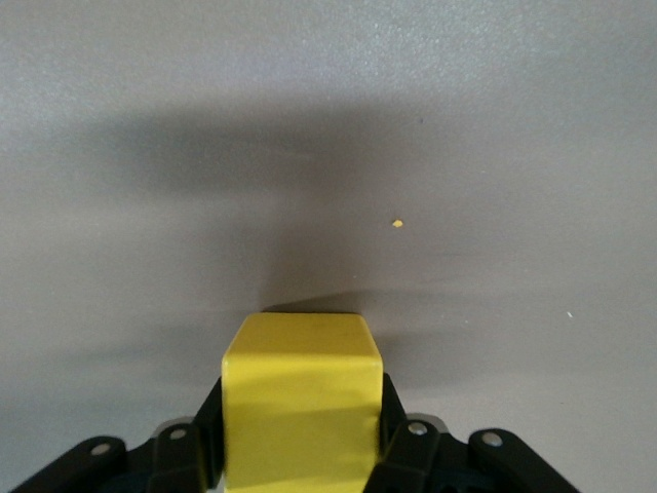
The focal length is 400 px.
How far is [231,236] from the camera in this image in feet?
0.517

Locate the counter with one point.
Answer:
(462, 155)

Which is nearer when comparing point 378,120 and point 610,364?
point 378,120

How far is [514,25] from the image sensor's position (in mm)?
127

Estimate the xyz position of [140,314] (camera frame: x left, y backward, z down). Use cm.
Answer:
(8.3, -17.3, 2.9)

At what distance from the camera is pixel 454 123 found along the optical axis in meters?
0.139

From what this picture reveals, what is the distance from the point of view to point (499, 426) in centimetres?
18.8

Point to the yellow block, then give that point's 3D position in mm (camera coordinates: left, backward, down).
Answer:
(302,412), at (9, -124, 51)

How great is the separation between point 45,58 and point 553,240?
196 millimetres

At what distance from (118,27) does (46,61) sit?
0.096 ft

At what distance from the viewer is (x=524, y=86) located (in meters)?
0.133

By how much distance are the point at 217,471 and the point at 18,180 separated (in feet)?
0.435

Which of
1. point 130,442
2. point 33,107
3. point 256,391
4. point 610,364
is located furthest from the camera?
point 130,442

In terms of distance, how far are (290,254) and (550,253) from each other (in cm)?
10.2

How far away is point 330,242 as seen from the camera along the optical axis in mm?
158

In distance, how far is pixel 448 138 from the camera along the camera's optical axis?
0.140 m

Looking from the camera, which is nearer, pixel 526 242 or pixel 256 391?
pixel 256 391

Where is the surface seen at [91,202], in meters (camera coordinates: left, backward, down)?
(0.094, -0.155, -0.018)

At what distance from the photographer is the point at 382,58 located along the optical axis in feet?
0.433
